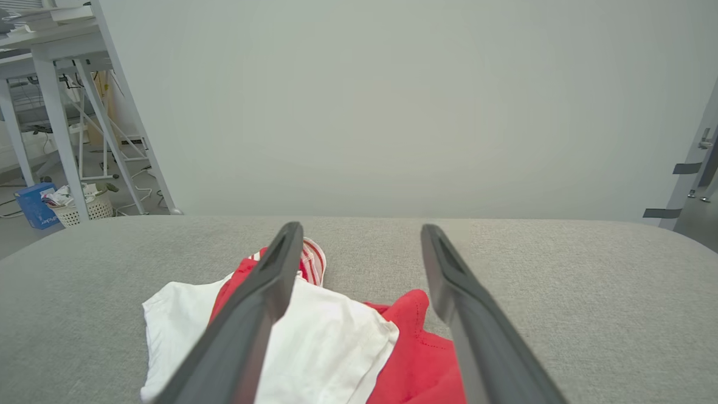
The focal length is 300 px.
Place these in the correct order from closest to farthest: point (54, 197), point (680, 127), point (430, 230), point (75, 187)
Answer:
point (430, 230) → point (680, 127) → point (75, 187) → point (54, 197)

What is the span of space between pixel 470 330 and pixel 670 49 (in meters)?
0.660

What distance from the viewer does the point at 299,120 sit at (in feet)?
2.121

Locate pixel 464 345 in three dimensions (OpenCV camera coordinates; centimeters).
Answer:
(2.5, 3.4, 7.2)

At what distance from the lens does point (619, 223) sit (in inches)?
17.48

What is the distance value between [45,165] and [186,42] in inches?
88.66

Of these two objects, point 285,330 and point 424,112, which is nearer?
point 285,330

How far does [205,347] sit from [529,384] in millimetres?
66

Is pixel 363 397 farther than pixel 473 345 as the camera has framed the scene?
Yes

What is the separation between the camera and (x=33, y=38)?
2.622ft

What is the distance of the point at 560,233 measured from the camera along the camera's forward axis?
406 mm

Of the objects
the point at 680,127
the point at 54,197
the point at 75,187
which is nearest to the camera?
the point at 680,127

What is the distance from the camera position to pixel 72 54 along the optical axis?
892mm

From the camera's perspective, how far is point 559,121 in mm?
541

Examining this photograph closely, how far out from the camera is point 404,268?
34.5 cm

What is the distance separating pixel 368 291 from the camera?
313 millimetres

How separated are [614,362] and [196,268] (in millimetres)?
429

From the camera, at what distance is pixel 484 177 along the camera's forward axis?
0.616m

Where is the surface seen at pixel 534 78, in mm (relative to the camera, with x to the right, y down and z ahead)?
(302, -212, 519)

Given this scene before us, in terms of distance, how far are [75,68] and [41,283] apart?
54.21 inches

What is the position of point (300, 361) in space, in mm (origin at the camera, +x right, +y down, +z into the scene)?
(-40, 109, 202)

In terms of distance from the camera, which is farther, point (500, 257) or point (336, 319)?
point (500, 257)

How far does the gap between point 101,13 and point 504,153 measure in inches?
36.28
